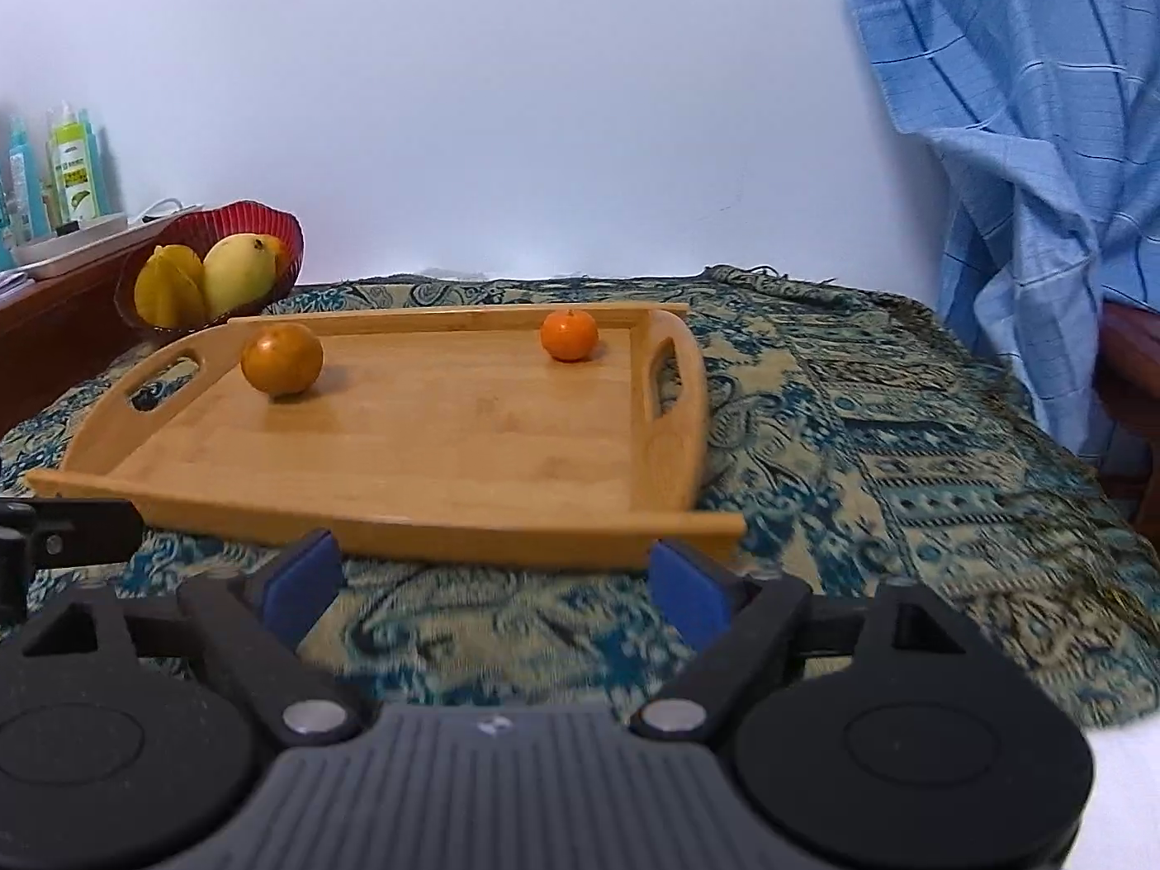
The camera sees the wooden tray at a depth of 29.7 cm.
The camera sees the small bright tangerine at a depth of 38.7 cm.
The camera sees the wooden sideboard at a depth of 47.0 cm.
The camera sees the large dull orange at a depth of 36.3 cm.
